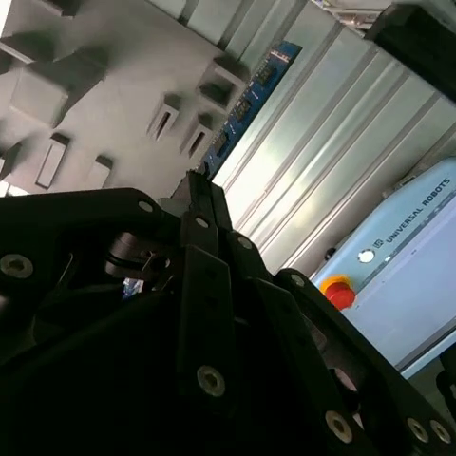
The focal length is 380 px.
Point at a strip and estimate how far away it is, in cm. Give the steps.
Location: (251, 96)
Opposite edges: (207, 168), (290, 43)
Apparent span = √((290 - 207)² + (168 - 43)²) = 150 px
Real span ≈ 6.2 cm
Depth = focal length × real span / apparent span = 380 × 6.2 / 150 = 15.7 cm
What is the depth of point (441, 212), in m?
0.37
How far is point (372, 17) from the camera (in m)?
0.23
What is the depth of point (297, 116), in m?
0.36
